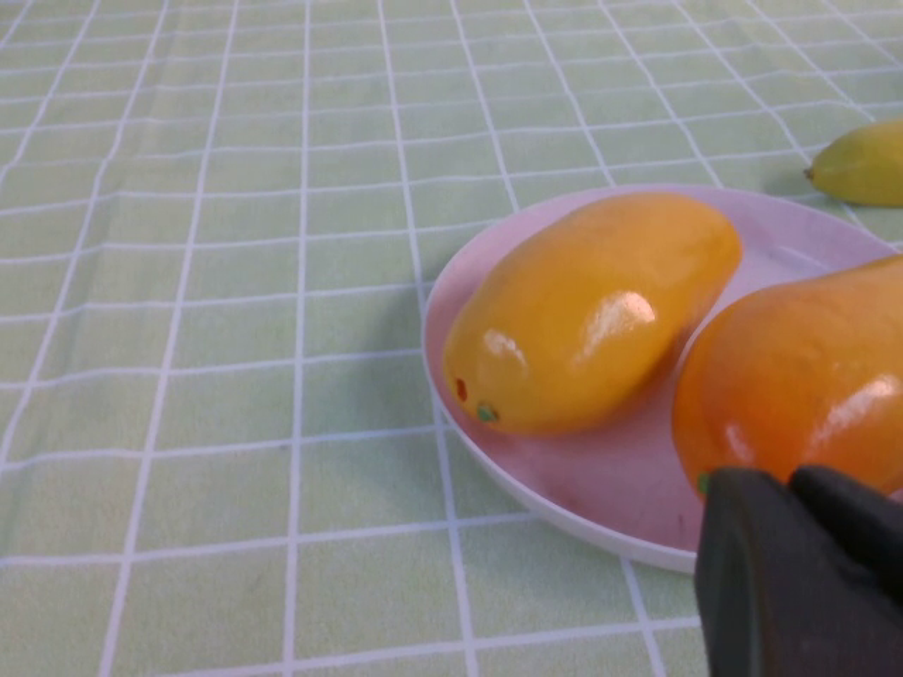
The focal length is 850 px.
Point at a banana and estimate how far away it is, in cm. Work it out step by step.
Pixel: (857, 169)
Edge pixels: (853, 130), (853, 202)
Size in pixels = 202 - 130 = 72 px
Actual size ≈ 3.0 cm
Distance from the camera = focal length · actual size / size in pixels = 850 · 3.0 / 72 = 35.4 cm
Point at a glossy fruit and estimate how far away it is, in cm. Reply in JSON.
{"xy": [569, 332], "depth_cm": 24.5}
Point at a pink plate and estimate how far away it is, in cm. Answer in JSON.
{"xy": [613, 487], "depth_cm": 26.5}
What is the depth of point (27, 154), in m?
0.431
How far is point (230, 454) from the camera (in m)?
0.281
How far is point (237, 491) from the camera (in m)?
0.270
